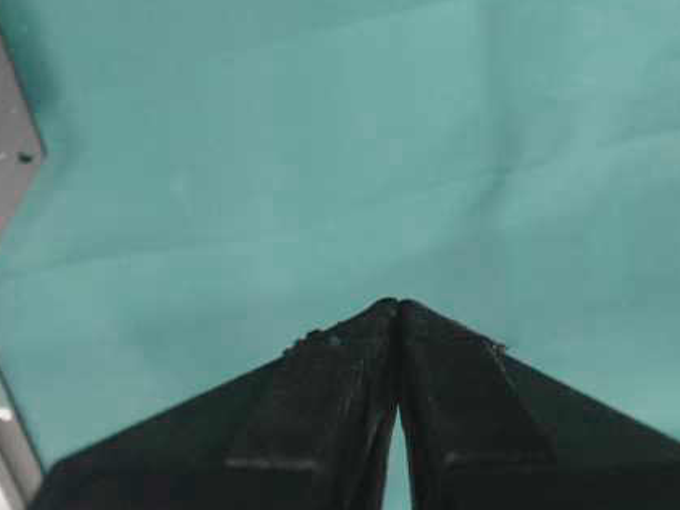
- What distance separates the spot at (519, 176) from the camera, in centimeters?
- 46.4cm or so.
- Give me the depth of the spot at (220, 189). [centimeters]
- Close to 44.2cm.
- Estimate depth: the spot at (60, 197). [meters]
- I'd say 0.432m.
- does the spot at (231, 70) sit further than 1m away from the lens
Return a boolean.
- False
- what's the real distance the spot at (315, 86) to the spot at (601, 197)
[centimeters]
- About 14.6cm, straight-line.
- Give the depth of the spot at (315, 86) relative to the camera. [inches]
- Close to 16.9in.
